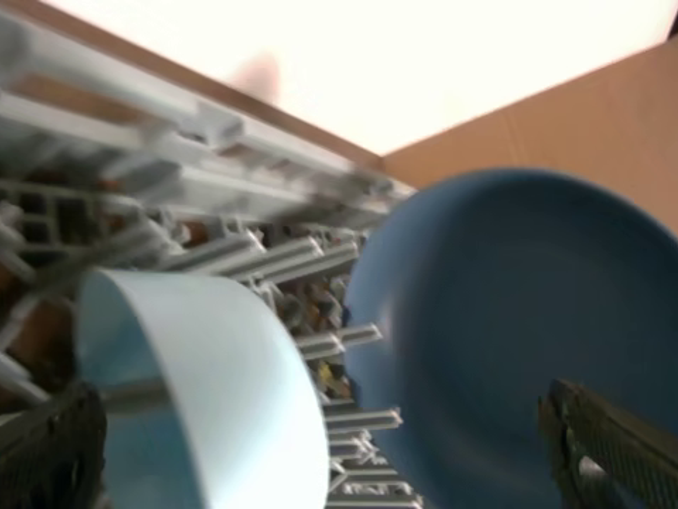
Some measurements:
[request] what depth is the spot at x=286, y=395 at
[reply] Depth: 13.8 centimeters.
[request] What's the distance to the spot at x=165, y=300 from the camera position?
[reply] Roughly 12.9 centimeters.
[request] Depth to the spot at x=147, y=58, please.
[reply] It's 30.8 centimeters away.
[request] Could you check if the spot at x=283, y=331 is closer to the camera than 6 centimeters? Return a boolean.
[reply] false
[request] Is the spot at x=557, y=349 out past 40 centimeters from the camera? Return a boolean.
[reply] false
